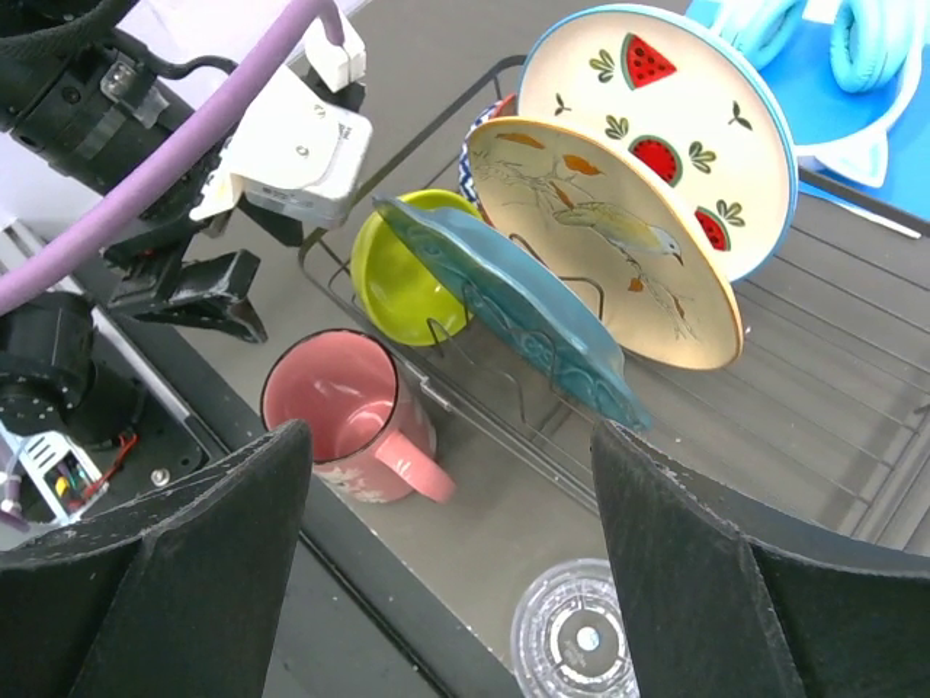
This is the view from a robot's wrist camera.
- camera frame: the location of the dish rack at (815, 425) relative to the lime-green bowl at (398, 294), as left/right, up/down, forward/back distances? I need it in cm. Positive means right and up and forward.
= (29.5, -9.4, -2.4)
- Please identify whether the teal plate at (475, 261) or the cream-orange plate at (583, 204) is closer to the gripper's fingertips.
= teal plate
